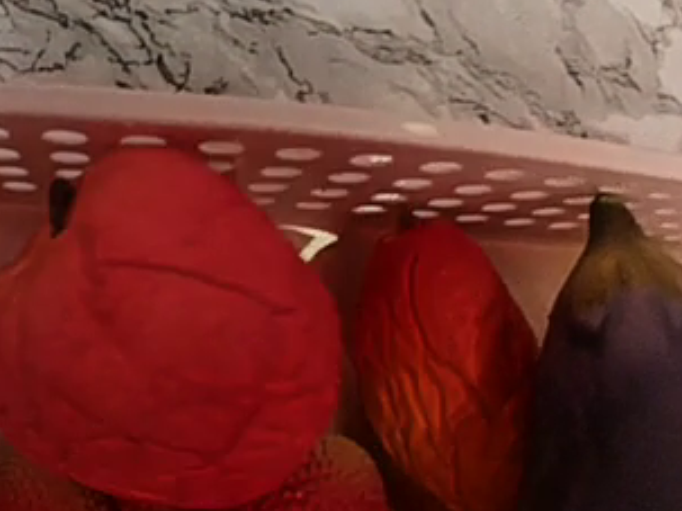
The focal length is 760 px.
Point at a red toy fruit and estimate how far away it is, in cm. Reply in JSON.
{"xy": [154, 354], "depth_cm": 11.2}
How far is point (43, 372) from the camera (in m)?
0.112
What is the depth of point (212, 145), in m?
0.141
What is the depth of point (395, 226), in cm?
21.5
